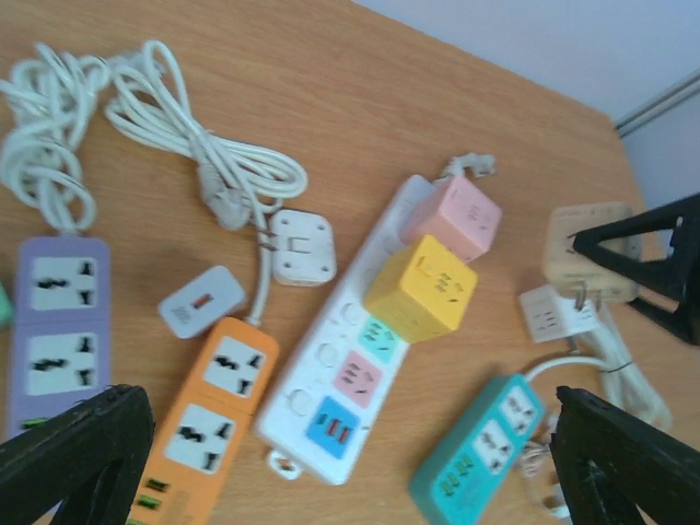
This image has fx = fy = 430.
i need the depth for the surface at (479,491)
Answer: About 34.7 centimetres.
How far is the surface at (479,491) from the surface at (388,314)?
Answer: About 16.3 centimetres.
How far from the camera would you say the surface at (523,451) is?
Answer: About 41.4 centimetres.
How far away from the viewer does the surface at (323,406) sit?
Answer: About 31.3 centimetres.
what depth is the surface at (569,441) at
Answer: About 8.5 centimetres.
